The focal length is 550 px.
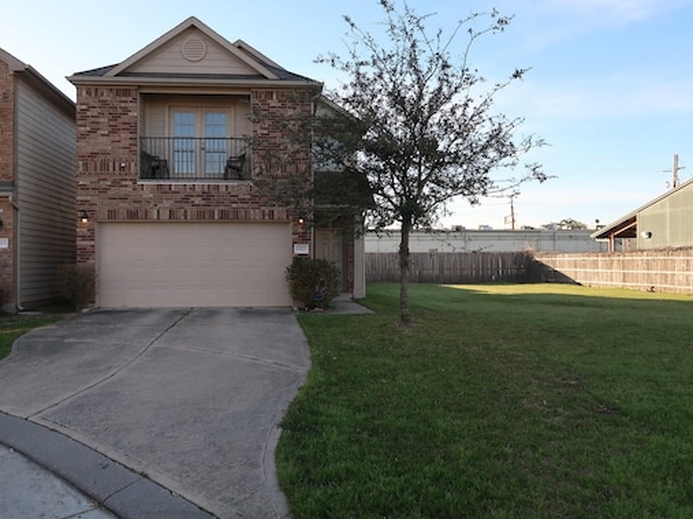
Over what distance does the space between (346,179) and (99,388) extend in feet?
18.9

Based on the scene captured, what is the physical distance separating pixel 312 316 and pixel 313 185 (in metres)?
2.96

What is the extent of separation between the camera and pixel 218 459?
4.42 meters

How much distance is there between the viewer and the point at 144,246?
518 inches

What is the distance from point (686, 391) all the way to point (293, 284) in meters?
8.35

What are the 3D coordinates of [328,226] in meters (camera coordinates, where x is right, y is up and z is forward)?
(-0.47, 0.86, 14.12)

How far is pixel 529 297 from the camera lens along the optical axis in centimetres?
1965

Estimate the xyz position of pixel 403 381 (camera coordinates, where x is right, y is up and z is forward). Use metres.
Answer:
(0.67, -1.43, 6.44)

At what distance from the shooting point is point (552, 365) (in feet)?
24.4

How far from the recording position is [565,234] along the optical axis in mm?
47885

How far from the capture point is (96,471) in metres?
4.17

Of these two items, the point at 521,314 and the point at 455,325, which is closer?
the point at 455,325

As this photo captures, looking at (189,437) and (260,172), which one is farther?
(260,172)

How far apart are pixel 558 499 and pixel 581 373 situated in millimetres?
3663

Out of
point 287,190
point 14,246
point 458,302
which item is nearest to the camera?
point 287,190

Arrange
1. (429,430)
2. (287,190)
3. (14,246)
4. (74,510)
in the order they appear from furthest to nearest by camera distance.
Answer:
1. (14,246)
2. (287,190)
3. (429,430)
4. (74,510)

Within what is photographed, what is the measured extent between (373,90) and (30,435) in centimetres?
750

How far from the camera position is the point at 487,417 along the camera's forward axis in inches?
208

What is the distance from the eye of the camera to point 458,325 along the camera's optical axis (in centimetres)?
1087

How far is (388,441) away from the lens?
4.62 m

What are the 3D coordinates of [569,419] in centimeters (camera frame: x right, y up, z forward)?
(209, -151, 527)

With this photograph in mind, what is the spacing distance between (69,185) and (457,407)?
14898mm

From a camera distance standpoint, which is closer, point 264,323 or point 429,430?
point 429,430
